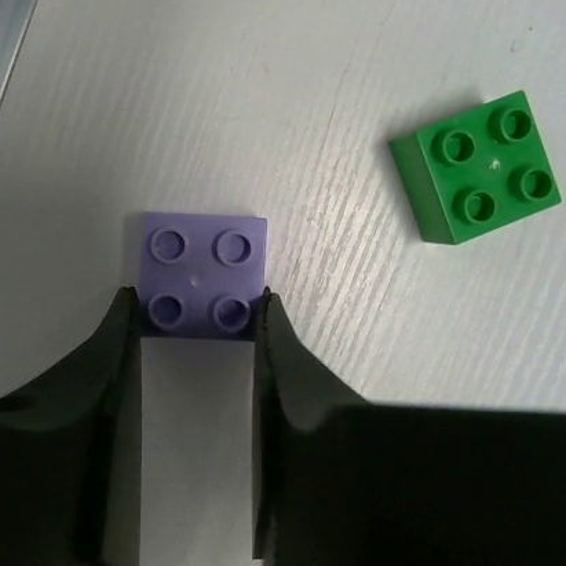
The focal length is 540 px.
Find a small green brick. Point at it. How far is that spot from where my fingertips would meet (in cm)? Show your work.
Where the fingertips would meet: pixel (206, 303), depth ≈ 14.9 cm
Small green brick: pixel (474, 170), depth ≈ 13.7 cm
Ahead = object depth − fingertip depth = 13.7 − 14.9 = -1.2 cm
Right of the fingertips ≈ 6.9 cm
Down from the fingertips ≈ -3.5 cm
Total distance = √(ahead² + right² + down²) = √((-1.2)² + 6.9² + (-3.5)²) = 7.8 cm
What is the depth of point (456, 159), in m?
0.136
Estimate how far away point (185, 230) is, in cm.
13.5
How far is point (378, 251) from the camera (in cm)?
15.5
